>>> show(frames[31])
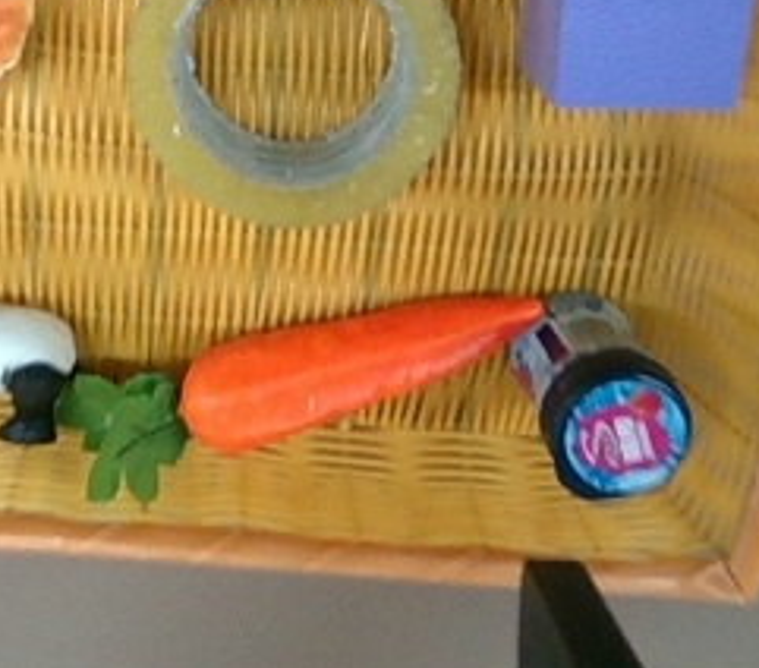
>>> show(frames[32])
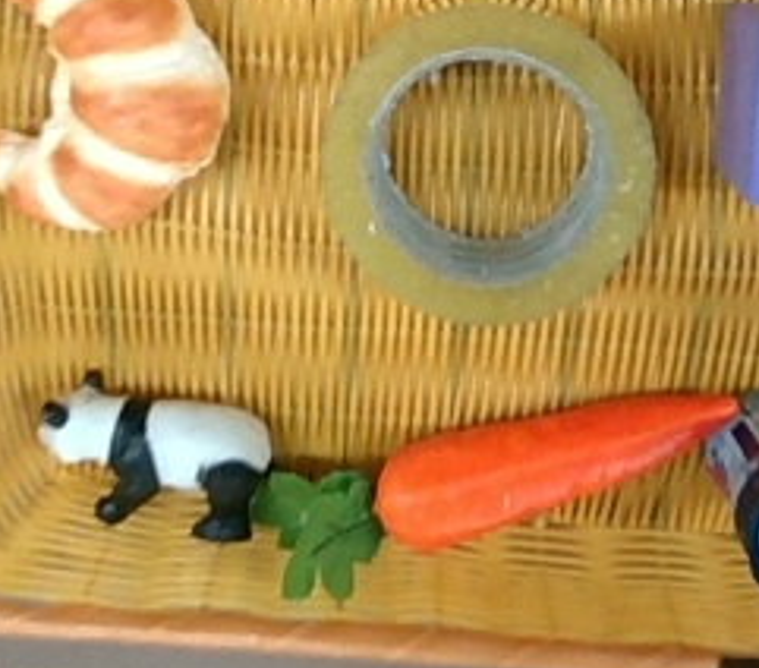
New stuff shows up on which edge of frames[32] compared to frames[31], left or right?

left

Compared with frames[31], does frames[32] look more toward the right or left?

left

